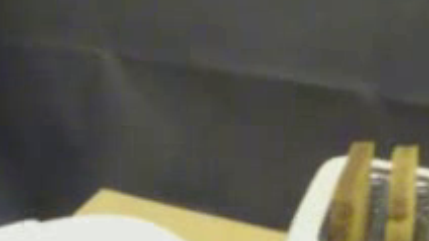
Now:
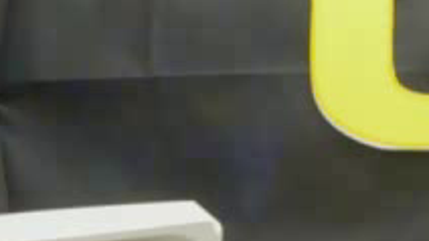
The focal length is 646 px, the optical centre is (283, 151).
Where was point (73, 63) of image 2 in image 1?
out of view
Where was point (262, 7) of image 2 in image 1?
out of view
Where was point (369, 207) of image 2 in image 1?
out of view
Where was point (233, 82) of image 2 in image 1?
out of view
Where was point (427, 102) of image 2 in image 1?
out of view
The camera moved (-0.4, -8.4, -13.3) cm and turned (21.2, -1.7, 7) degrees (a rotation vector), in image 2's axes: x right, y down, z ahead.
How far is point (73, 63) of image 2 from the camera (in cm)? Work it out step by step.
Match in image 1: out of view, so can't triangulate
Depth ≈ 104.0 cm
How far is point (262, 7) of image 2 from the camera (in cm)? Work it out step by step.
Match in image 1: out of view, so can't triangulate
Depth ≈ 98.5 cm
